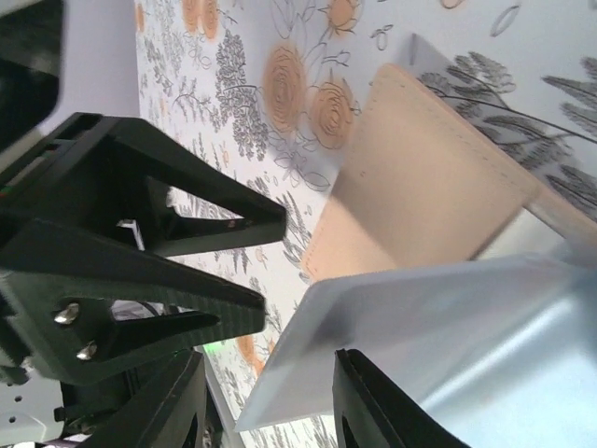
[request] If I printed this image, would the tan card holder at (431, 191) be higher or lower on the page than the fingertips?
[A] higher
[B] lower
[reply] [A]
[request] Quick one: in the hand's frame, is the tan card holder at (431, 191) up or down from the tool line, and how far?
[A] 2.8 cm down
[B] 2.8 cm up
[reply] [B]
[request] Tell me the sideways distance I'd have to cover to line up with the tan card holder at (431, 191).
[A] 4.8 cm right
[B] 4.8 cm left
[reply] [A]
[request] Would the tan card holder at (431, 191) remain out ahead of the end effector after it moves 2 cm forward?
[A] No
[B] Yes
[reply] [B]
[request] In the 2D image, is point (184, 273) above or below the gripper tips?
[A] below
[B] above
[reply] [B]
